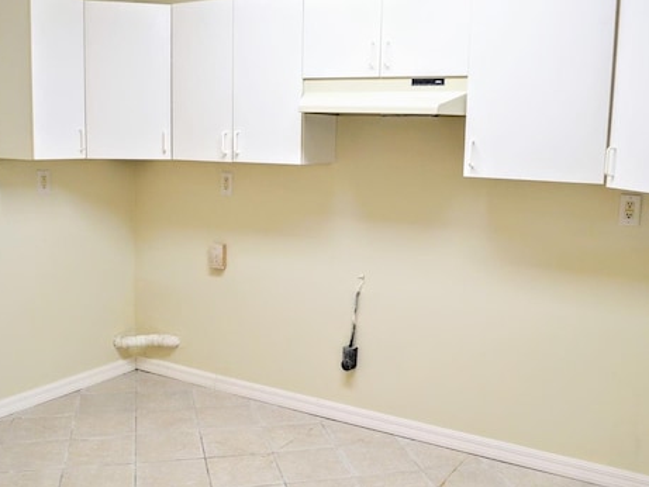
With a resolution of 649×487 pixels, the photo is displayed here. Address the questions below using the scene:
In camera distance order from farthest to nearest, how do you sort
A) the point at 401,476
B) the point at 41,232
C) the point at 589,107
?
1. the point at 41,232
2. the point at 401,476
3. the point at 589,107

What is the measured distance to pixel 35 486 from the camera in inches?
115

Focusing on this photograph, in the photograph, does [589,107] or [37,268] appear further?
[37,268]

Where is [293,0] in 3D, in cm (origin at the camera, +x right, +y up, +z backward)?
(-14, 109, -320)

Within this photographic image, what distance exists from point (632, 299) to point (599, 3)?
3.83ft

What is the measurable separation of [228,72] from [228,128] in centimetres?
26

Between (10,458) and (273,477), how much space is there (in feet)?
3.91

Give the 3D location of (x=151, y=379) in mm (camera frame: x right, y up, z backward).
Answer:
(-1029, -807, -4198)

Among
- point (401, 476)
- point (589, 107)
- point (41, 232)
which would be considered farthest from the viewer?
point (41, 232)

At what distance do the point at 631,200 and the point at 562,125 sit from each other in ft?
1.53

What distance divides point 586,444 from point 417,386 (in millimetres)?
791

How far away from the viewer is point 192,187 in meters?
4.01

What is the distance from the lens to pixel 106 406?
12.4 feet

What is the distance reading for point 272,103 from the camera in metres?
3.30

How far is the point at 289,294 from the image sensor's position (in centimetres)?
377

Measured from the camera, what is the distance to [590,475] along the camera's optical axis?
308cm

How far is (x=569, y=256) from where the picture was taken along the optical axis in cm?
303

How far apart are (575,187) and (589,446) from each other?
1.11 m

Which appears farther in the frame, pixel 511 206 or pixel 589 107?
pixel 511 206

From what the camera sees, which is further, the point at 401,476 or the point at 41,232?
the point at 41,232

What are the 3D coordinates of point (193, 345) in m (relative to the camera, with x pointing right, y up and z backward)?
(-0.76, -0.60, -4.13)

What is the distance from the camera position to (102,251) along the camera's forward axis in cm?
407

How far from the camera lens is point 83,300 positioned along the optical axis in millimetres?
3988
